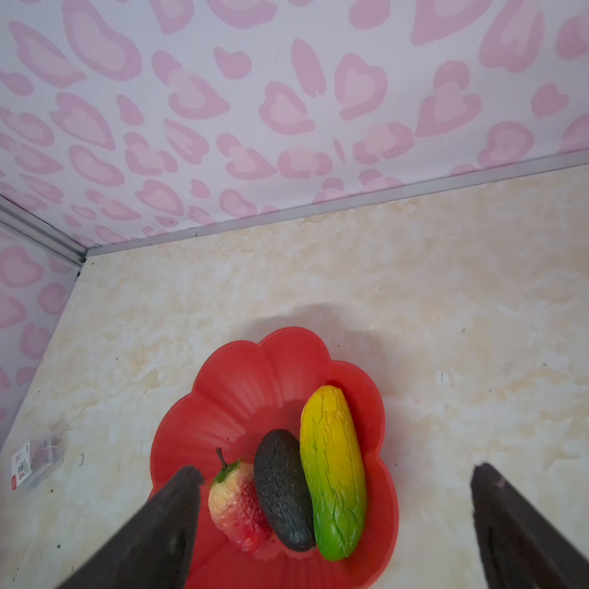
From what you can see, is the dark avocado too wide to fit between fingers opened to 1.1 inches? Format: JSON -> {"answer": true}
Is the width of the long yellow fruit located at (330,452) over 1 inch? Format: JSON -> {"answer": true}
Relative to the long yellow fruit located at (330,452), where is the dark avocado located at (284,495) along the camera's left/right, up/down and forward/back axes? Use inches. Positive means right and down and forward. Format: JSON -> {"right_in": -1.5, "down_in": 1.4, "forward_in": 0.2}
